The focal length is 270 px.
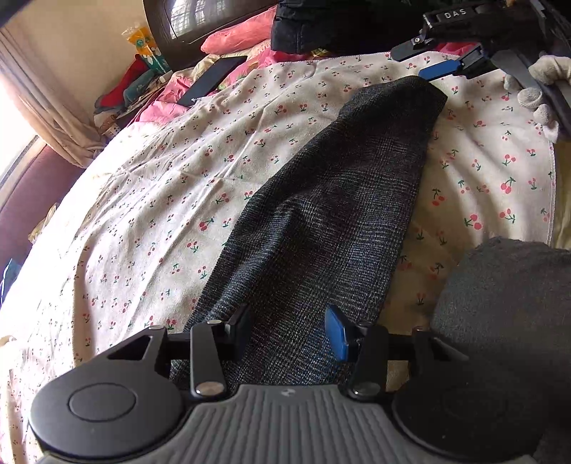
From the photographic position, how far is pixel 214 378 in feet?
0.208

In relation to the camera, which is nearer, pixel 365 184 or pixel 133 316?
pixel 365 184

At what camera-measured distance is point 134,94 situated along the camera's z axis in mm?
1226

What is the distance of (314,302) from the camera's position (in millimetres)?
167

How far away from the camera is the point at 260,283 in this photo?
178 mm

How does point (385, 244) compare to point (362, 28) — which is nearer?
point (385, 244)

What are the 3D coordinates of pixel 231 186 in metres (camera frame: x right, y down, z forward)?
(-0.064, -0.072, 0.301)

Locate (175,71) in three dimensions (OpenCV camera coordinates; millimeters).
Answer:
(-614, -967, 1133)

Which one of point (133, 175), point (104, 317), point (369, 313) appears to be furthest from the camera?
point (133, 175)

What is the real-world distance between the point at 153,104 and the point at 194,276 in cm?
85.5

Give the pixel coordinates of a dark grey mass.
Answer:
(500,303)

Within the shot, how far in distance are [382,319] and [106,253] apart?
38.1cm

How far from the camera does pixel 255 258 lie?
191mm

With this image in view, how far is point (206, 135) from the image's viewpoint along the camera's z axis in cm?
46.9

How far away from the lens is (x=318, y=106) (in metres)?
0.324

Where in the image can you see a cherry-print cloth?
[160, 178]

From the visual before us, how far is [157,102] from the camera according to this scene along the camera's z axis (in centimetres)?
76.5

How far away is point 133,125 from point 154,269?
85.6 centimetres

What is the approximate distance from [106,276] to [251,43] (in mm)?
663
